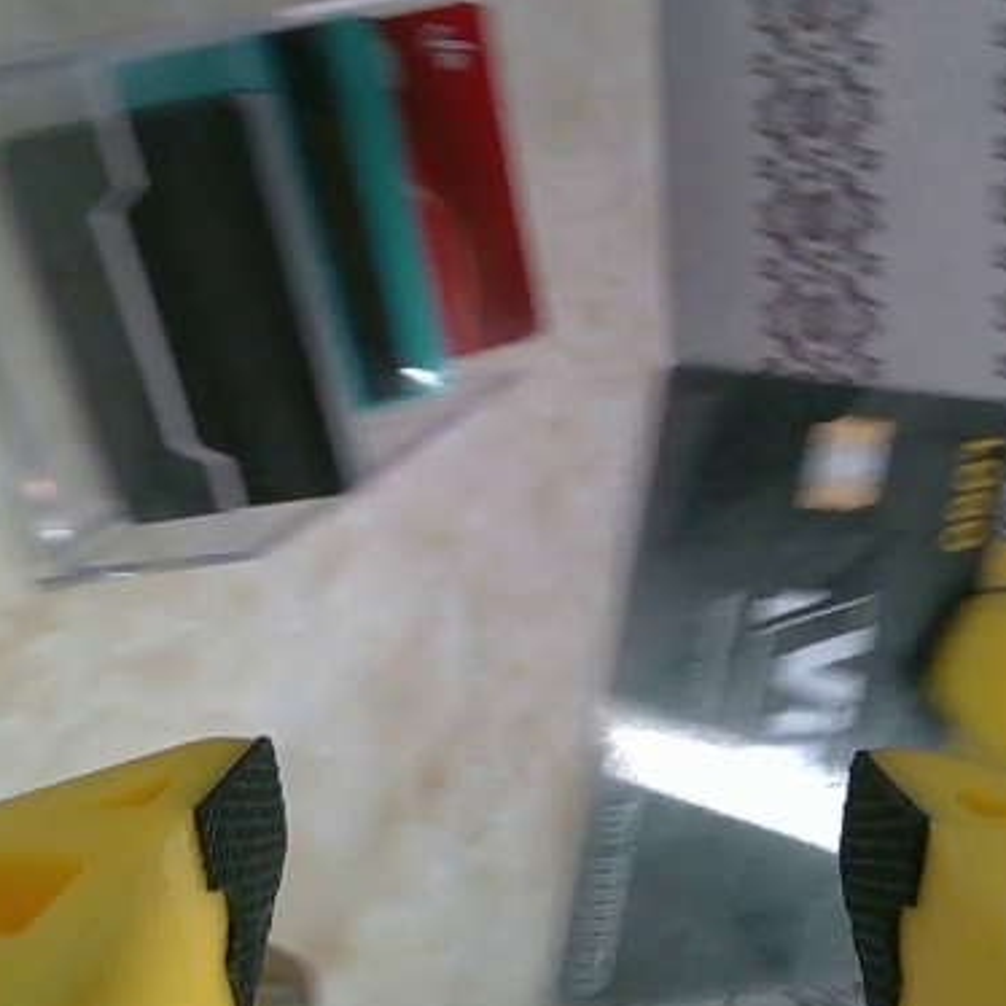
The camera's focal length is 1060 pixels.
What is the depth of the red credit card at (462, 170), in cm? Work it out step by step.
Actual span ≈ 8.3 cm
Endpoints: (429, 8), (498, 345)
Span in the image = √((498 - 429)² + (345 - 8)²) = 344 px
Distance from the camera = focal length × actual span / span in the image = 1060 × 8.3 / 344 = 25.6 cm
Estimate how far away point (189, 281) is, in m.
0.207
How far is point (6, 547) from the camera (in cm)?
21.8
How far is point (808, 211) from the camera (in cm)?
62.4
